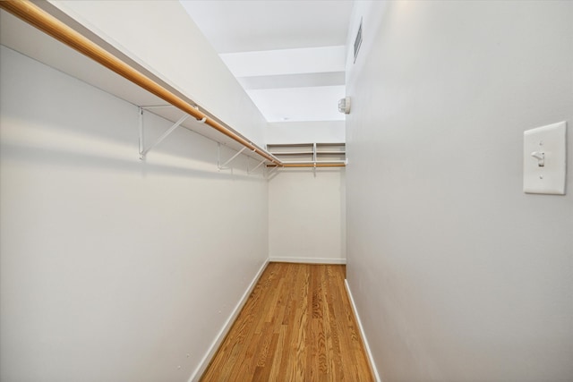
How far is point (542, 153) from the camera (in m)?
0.33
